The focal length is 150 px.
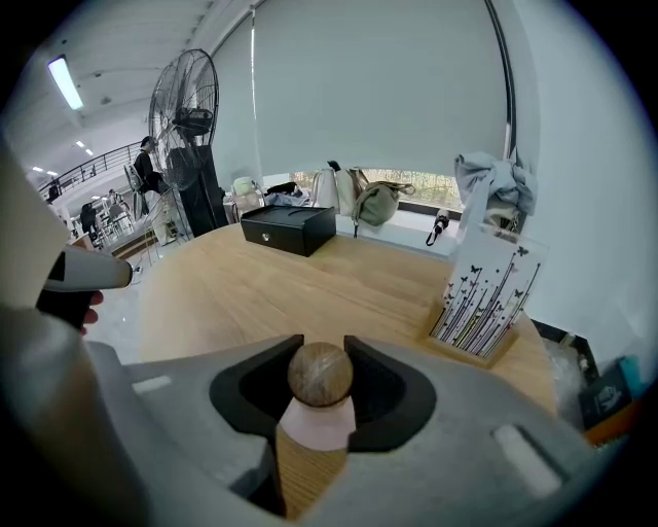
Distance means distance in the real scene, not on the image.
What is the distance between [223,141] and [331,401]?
2.25 metres

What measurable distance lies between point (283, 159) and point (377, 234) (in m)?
0.95

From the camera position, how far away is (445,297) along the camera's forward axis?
14.0 cm

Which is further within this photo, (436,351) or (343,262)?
(343,262)

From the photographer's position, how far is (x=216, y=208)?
1.44 m

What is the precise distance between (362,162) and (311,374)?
1.01 metres

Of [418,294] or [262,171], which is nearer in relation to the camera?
[418,294]

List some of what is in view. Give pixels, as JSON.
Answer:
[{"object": "container", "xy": [314, 419]}]

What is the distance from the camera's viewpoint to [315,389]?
0.222 feet

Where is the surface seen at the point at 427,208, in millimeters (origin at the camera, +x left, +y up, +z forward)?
(-587, 309, 796)

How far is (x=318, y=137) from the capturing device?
0.86 metres

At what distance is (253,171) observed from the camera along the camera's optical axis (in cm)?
129.6

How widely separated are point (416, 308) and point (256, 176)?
162.2 cm

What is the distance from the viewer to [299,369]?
75 mm

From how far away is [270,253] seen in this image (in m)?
0.37

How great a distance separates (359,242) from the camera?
0.39 meters

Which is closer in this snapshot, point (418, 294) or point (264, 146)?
point (418, 294)

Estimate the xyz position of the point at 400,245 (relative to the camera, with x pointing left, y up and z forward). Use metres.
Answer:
(-0.356, 0.076, 0.711)
